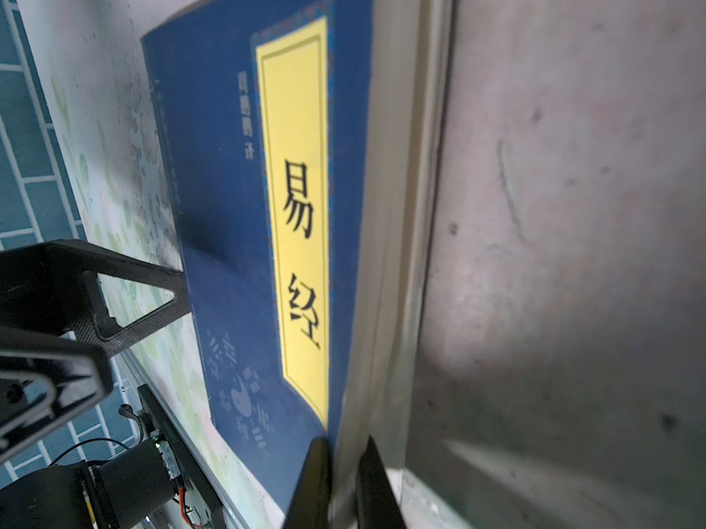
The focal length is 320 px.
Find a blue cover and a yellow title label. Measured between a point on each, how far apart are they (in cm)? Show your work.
Blue cover: pixel (201, 47), depth ≈ 9.7 cm
Yellow title label: pixel (294, 55), depth ≈ 6.9 cm
Gap across the image ≈ 3.7 cm
Depth gap = 9.7 − 6.9 = 2.8 cm
Straight-line distance = √(gap across the image² + depth gap²) = √(3.7² + 2.8²) = 4.6 cm
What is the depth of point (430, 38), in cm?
5.6
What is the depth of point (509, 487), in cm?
7.1
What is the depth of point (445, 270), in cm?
6.9
